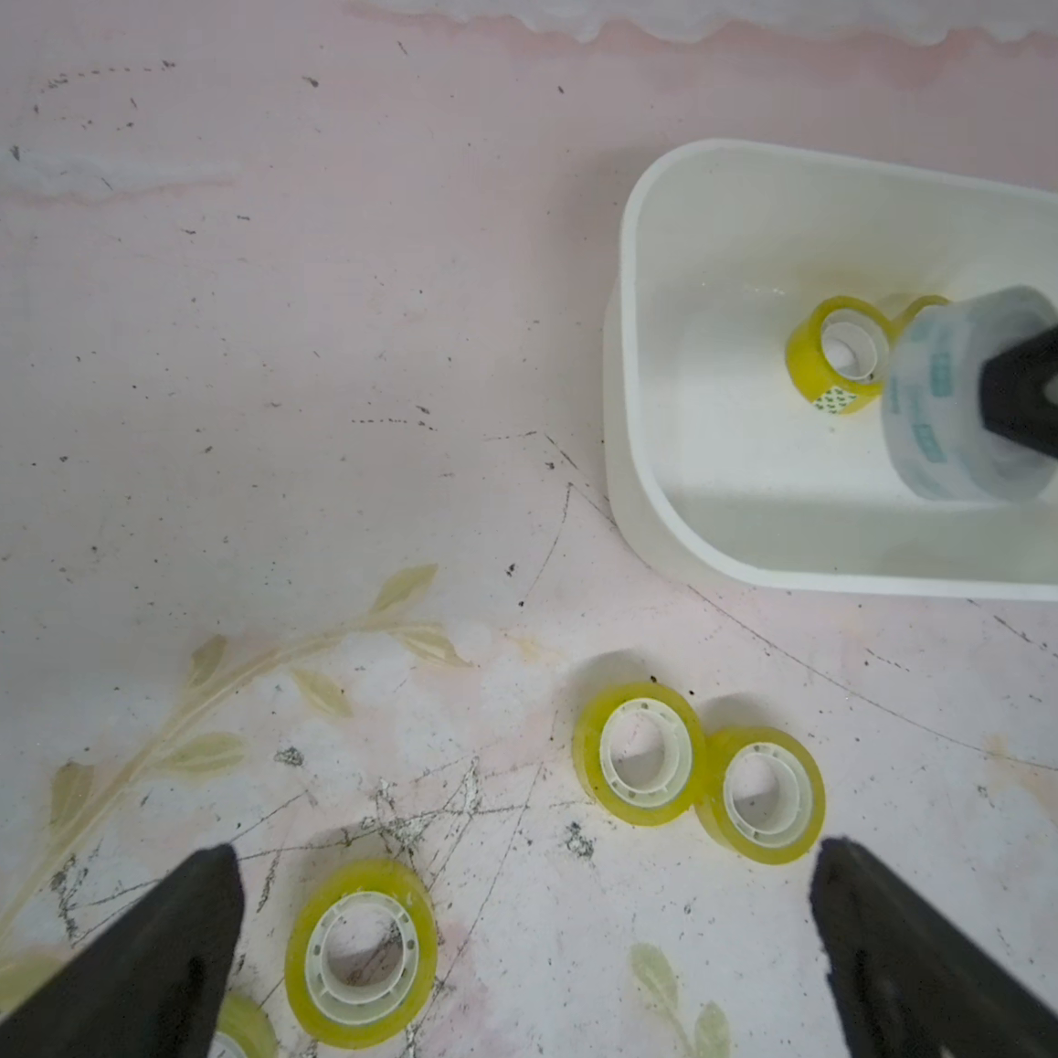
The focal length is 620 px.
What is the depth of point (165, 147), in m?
0.27
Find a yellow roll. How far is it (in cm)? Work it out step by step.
Pixel: (346, 1014)
Edges: (287, 954), (437, 954)
Apparent size = 437 - 287 = 150 px
Physical size ≈ 4.7 cm
Depth = focal length * physical size / apparent size = 620 * 4.7 / 150 = 19.4 cm
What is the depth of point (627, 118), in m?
0.32
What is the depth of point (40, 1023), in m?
0.06
